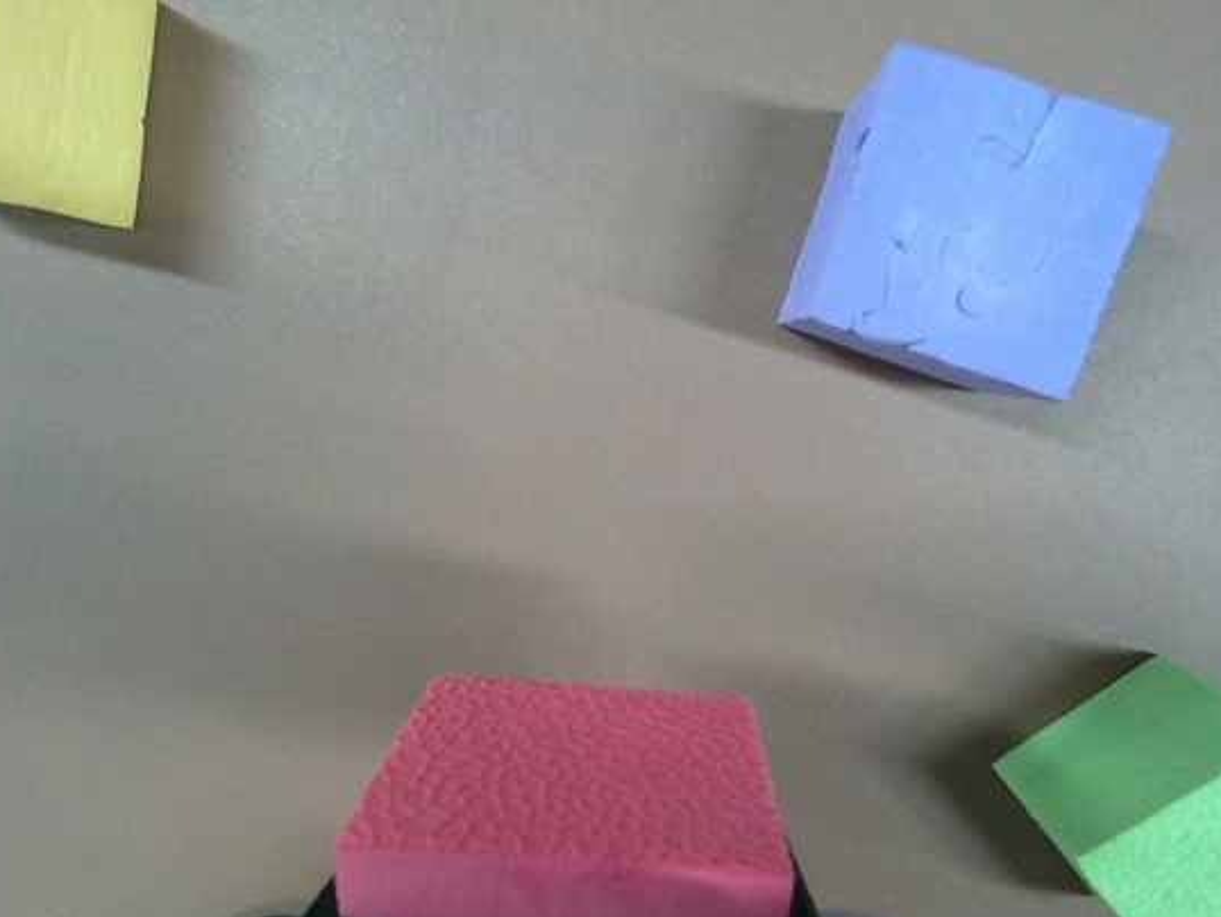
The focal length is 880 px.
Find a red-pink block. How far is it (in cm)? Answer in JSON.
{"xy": [563, 868], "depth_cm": 11.0}
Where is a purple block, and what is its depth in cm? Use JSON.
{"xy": [981, 198], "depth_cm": 18.6}
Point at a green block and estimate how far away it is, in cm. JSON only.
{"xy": [1183, 804], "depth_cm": 21.3}
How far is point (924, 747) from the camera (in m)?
0.277
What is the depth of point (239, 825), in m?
0.299
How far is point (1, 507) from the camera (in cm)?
27.9
